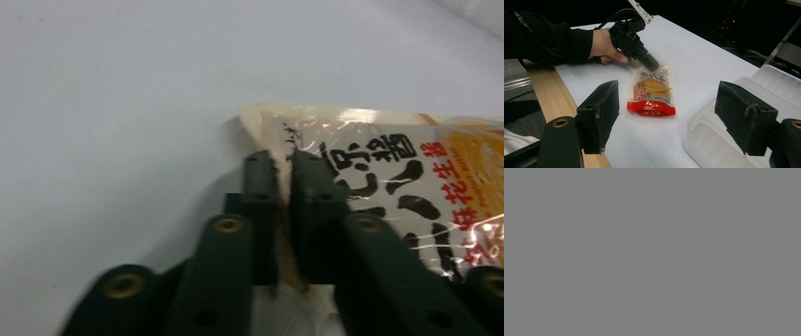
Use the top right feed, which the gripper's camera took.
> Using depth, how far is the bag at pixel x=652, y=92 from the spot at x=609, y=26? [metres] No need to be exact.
0.38 metres
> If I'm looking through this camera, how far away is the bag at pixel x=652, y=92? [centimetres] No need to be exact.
30 centimetres
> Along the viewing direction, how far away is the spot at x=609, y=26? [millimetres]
561 millimetres
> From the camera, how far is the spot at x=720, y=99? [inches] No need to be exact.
4 inches
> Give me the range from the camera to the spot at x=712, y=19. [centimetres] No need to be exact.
174 centimetres
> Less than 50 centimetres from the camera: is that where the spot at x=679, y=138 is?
yes
